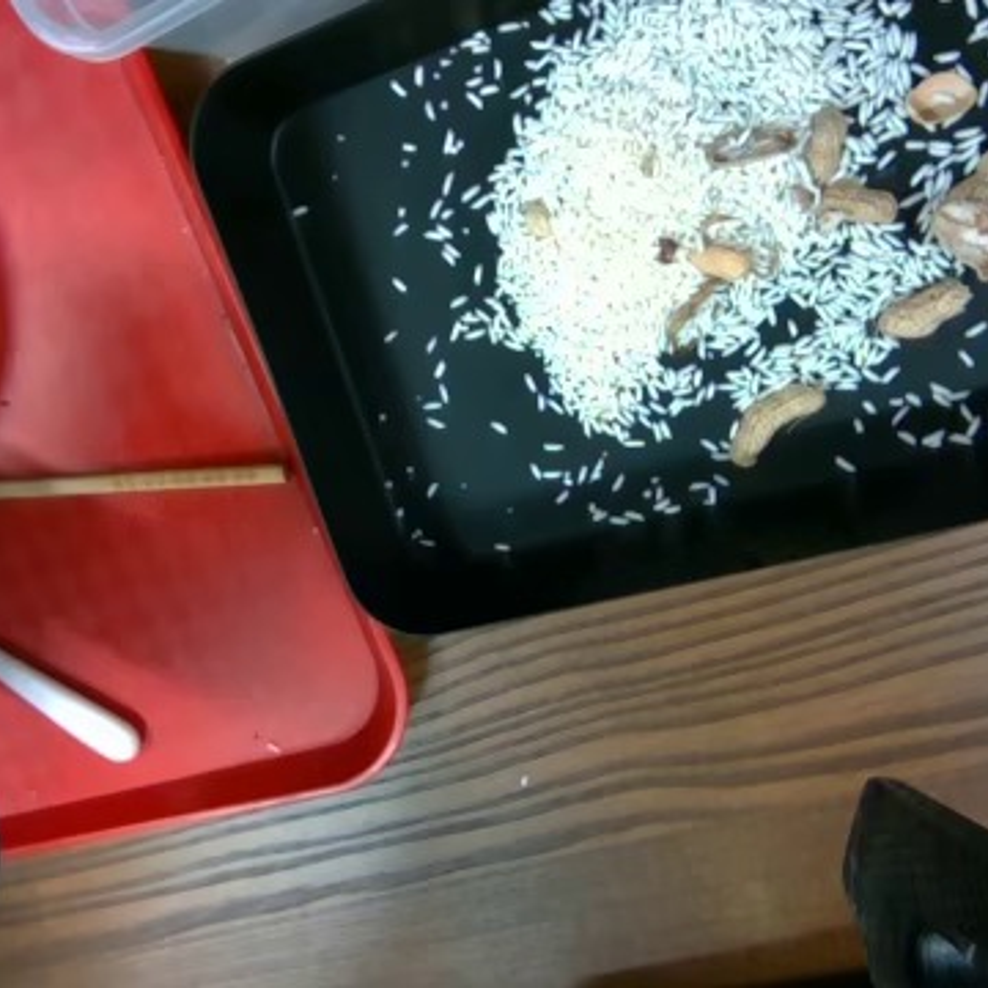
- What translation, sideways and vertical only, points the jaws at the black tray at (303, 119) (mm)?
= 40 left, then 62 up
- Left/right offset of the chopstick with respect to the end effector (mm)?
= 109 left
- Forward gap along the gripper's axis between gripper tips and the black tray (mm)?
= 243
